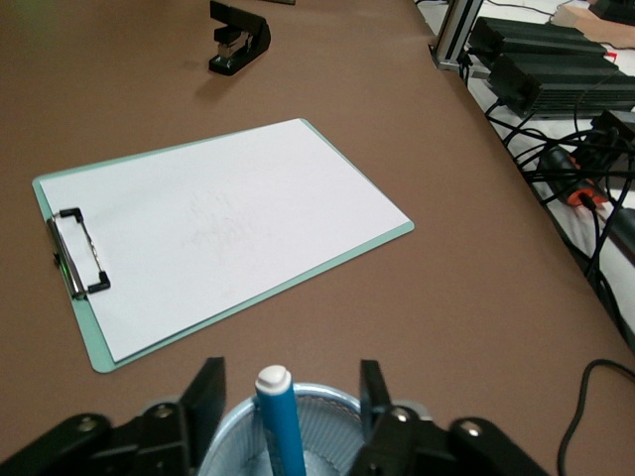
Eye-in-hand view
measured fingertip distance to the blue marker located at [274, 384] (cm) = 1.3
